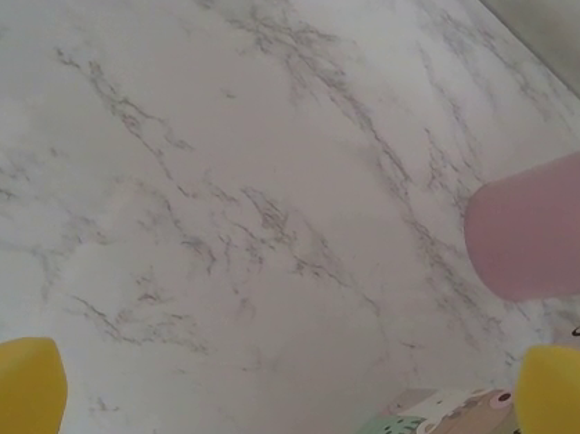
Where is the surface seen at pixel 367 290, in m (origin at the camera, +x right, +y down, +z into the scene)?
(0.055, 0.053, 0.387)

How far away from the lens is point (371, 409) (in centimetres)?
36.6

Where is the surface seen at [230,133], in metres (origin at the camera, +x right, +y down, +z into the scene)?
(-0.040, -0.056, 0.360)

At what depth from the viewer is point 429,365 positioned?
0.400 meters

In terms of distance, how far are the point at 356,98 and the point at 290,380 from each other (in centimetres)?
21.9

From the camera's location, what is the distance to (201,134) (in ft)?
1.146

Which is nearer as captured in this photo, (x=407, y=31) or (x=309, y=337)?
(x=309, y=337)

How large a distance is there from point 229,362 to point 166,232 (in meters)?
0.086

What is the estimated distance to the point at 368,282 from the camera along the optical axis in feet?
1.277

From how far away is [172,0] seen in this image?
0.361 meters

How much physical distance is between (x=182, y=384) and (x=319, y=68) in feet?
0.815

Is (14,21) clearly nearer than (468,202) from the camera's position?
Yes

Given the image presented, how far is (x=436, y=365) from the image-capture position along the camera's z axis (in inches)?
15.87

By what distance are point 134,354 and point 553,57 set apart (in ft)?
1.733

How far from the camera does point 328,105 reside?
1.340 ft

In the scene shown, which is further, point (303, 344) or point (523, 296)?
point (523, 296)

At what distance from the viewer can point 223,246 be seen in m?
0.340
